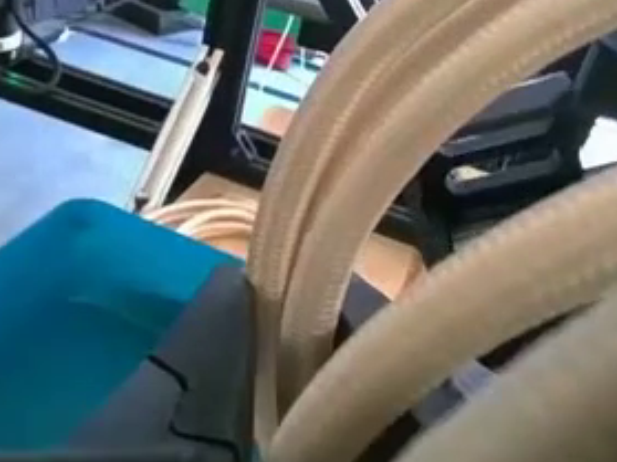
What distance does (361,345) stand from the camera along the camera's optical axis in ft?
0.237

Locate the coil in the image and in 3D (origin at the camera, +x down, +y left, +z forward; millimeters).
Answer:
(432, 124), at (-12, -14, 84)

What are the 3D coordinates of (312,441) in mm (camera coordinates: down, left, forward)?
(21, 0, 74)

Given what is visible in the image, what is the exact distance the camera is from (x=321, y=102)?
0.092 metres

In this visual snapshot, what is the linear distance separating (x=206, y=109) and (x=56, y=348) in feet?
0.850

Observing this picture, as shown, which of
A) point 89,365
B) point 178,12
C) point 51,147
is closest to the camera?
point 89,365

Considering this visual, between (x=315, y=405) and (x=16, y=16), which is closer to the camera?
(x=315, y=405)

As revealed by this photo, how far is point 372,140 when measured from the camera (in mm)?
87

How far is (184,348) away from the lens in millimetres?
77

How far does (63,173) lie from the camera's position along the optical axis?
7.205 feet

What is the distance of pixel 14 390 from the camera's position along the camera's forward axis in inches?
14.48

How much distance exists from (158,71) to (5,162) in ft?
3.218

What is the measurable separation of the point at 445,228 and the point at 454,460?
0.347ft

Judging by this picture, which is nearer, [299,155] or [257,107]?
[299,155]

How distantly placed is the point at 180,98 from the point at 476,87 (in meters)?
0.505

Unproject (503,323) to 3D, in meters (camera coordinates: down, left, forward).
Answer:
(0.008, -0.017, 0.066)

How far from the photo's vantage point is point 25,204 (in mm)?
2001

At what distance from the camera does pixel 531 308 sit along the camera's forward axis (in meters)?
0.065
